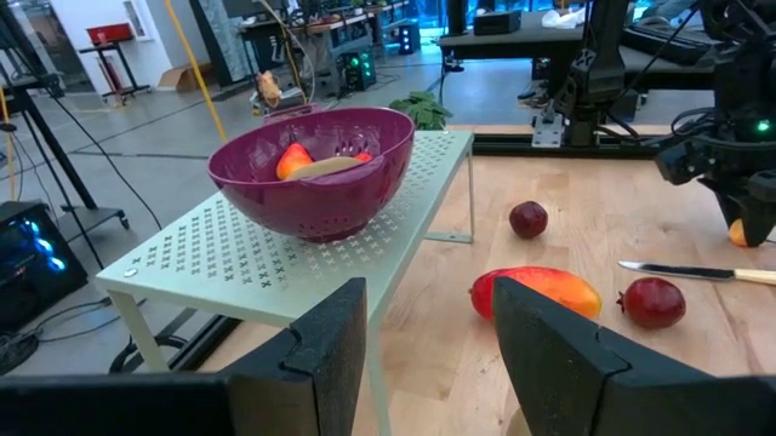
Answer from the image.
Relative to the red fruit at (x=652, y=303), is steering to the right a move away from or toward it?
toward
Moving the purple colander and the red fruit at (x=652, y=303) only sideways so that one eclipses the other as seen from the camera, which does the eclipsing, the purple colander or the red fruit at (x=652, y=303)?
the purple colander
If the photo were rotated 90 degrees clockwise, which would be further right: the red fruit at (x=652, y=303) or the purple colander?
the purple colander
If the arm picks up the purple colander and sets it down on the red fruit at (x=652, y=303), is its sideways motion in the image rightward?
yes
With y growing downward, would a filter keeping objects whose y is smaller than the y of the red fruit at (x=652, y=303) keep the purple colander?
yes
